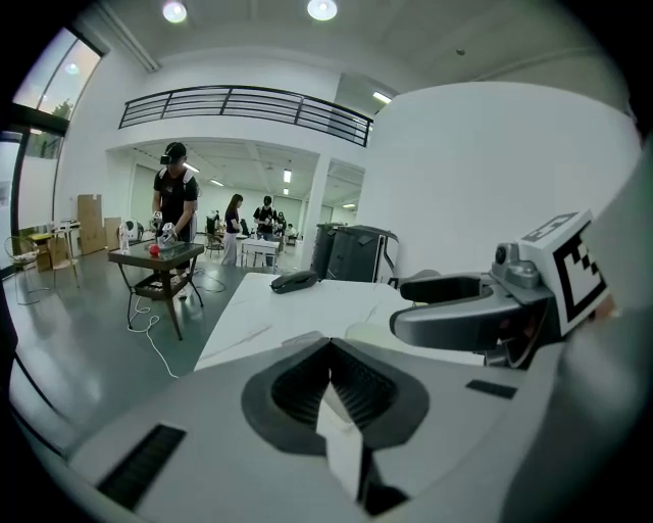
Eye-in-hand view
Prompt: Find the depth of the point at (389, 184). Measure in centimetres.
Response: Around 206.4 cm.

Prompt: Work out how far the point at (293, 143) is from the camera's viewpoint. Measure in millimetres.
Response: Around 2375 mm.

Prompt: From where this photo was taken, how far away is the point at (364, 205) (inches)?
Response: Around 104.4 in.

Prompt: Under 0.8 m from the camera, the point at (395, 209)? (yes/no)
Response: No.

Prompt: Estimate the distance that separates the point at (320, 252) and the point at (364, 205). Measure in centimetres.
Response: Around 123.0 cm.

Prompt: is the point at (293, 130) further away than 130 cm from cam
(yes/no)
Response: Yes.

